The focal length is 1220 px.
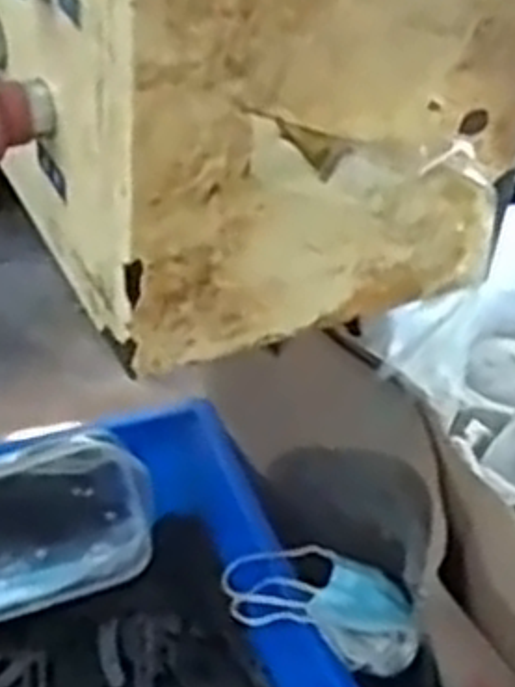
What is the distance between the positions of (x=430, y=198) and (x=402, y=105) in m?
0.063

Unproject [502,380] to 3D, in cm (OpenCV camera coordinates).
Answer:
(15.3, 2.4, 77.2)

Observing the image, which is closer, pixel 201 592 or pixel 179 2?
pixel 179 2

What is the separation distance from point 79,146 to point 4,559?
0.411 meters

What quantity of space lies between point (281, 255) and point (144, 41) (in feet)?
0.430

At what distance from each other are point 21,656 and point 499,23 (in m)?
0.550

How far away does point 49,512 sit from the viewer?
86.2 cm

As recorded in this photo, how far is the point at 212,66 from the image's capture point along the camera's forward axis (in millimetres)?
468

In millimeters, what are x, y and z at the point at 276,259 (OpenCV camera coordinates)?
(8, -37, 547)

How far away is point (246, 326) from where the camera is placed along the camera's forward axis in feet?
1.871

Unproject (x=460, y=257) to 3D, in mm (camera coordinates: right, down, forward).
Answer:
(98, -41, 603)

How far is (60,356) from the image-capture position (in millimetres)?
2159

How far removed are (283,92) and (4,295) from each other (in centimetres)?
171.4

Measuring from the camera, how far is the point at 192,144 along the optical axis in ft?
1.602

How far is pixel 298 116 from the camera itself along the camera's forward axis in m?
0.502

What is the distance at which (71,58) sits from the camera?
1.704 feet

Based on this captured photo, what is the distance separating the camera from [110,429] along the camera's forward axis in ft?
2.947

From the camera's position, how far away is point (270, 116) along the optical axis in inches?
19.54

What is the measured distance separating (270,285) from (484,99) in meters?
0.124
